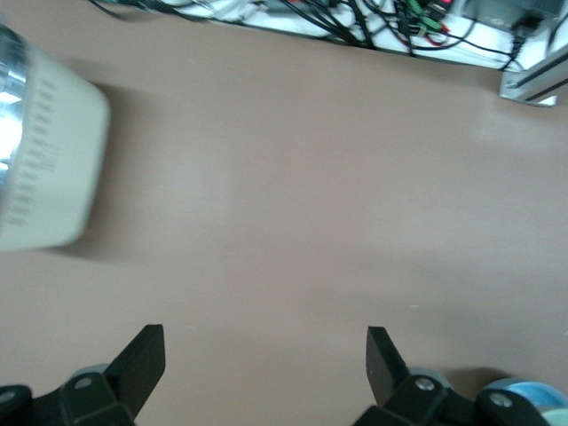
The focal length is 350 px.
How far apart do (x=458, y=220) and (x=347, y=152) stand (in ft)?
0.647

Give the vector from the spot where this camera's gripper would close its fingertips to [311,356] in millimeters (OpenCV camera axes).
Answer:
(48, 147, 351)

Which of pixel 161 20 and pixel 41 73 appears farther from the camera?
pixel 161 20

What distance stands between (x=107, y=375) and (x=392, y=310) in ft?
1.527

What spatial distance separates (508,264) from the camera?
51.6 cm

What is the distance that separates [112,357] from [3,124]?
35.1 centimetres

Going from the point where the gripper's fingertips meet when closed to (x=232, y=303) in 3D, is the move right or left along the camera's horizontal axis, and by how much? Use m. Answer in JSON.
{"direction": "left", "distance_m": 0.071}

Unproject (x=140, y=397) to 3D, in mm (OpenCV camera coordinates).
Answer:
(-55, 68, 129)

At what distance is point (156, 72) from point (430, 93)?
422mm

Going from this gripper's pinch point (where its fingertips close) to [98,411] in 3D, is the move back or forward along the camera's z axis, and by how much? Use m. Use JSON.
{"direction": "back", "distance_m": 0.076}

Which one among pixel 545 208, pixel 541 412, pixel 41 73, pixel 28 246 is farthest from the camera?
pixel 545 208

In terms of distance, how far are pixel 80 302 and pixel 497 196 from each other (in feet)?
2.146

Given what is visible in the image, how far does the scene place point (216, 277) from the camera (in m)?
0.518

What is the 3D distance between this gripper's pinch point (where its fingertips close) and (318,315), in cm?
36.7

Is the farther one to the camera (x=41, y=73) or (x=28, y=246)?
(x=28, y=246)

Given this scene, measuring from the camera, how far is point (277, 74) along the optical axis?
0.525m

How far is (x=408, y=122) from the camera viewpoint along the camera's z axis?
52.2 centimetres

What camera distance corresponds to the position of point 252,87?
0.524 m

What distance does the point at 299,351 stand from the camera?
0.515 metres

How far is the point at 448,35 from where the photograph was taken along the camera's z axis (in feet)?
1.687

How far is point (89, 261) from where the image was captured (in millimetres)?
520

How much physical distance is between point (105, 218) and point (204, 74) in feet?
0.880

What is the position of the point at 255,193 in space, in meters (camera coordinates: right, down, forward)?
(-0.048, -0.035, 0.521)

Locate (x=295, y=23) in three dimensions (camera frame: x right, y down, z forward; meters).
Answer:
(0.013, -0.295, 0.521)

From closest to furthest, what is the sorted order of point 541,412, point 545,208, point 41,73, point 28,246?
1. point 41,73
2. point 28,246
3. point 541,412
4. point 545,208

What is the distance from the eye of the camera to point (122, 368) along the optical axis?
0.381 feet

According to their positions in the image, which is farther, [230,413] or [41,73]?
[230,413]
